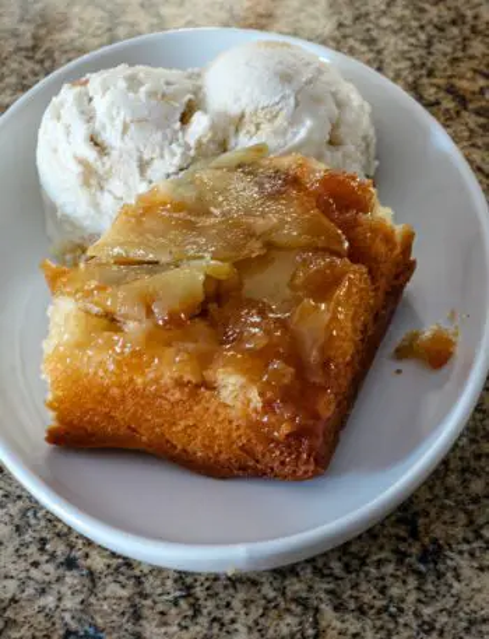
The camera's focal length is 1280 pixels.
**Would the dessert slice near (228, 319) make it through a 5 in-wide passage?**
yes

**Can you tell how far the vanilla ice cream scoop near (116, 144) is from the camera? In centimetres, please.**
32.6 cm from the camera.

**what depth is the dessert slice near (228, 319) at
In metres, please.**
The camera is 0.281 m from the dessert slice near (228, 319).

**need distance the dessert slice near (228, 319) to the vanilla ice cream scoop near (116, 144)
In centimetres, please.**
That's roughly 7.0 cm.

